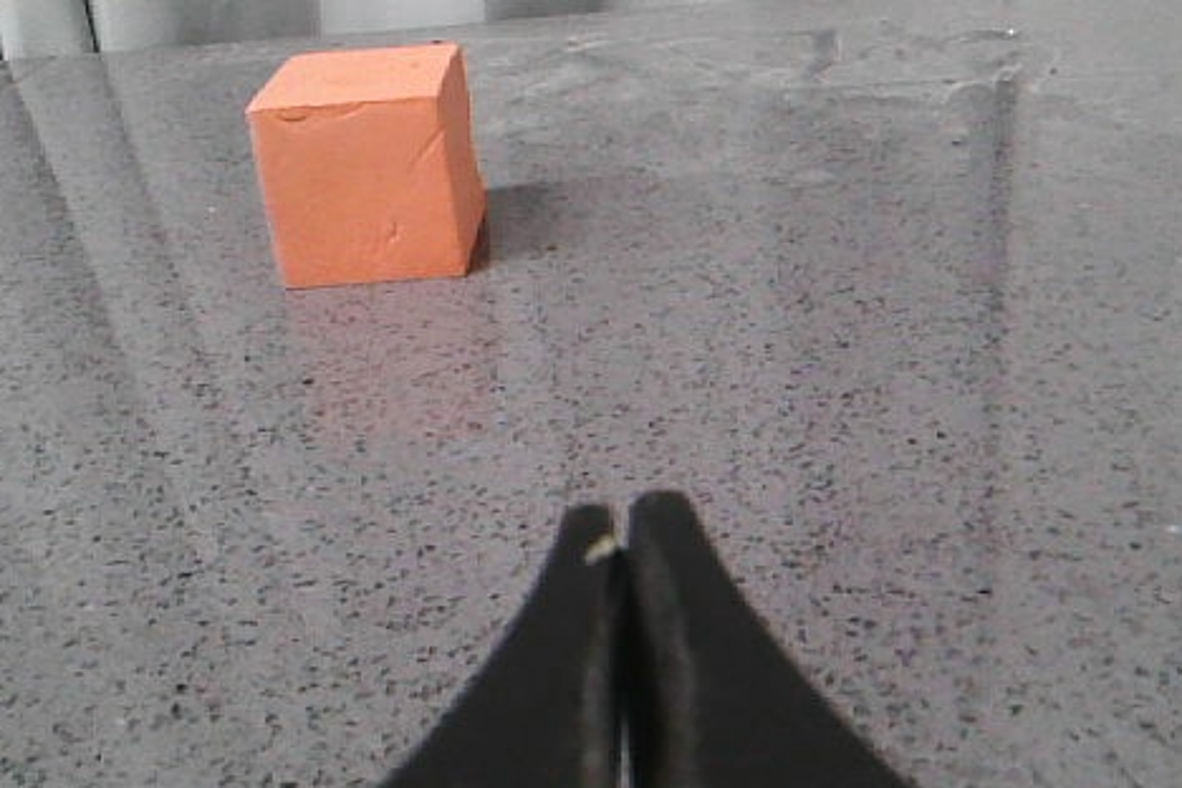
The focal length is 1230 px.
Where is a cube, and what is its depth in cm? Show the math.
Location: (362, 132)
Edges: (356, 52), (376, 278)
Apparent size = √((376 − 356)² + (278 − 52)²) = 227 px
Physical size ≈ 7.4 cm
Distance from the camera = focal length × physical size ÷ apparent size = 1230 × 7.4 ÷ 227 = 40.1 cm
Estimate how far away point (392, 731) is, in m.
0.221
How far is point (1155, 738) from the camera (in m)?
0.202
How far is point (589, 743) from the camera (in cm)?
7.5
